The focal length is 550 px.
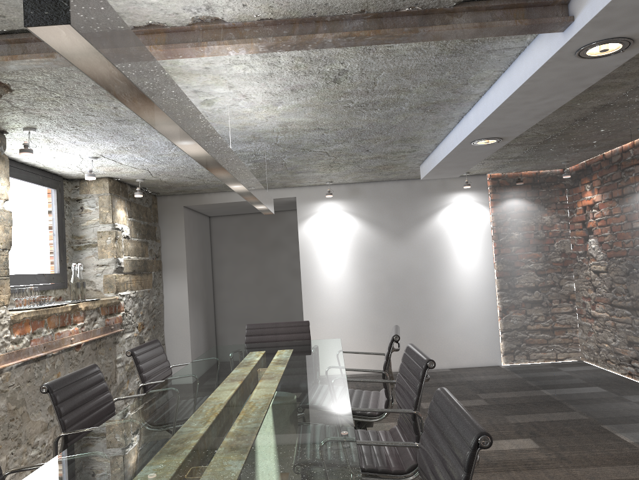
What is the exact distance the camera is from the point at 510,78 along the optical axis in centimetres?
273

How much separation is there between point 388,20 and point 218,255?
592 cm

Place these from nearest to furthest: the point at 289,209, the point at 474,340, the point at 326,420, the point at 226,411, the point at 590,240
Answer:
the point at 326,420, the point at 226,411, the point at 590,240, the point at 474,340, the point at 289,209

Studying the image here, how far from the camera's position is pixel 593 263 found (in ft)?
12.7

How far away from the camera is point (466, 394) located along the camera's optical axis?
16.3 feet

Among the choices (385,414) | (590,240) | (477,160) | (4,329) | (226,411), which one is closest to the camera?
(226,411)

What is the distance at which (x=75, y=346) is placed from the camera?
404 cm

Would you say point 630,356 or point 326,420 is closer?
point 326,420

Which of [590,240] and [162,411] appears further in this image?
[590,240]

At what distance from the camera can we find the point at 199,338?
6.67 meters

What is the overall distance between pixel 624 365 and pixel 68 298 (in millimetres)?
4320

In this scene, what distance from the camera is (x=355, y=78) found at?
108 inches

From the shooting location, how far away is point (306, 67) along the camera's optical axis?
2566 mm

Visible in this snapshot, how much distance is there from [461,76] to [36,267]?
348cm

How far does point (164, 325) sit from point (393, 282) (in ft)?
8.64

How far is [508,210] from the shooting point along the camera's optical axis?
220 inches

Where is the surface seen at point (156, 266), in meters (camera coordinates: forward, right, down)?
(6.05, -1.78, 0.29)

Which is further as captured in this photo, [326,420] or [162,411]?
[162,411]

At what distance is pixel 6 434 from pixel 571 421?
12.2 ft

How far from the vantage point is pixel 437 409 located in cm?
160

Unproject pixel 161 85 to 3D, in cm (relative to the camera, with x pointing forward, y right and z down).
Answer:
(133, -38, -37)

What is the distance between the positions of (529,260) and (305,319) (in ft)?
8.14

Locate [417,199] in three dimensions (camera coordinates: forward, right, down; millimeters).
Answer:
(6276, 1115, -457)
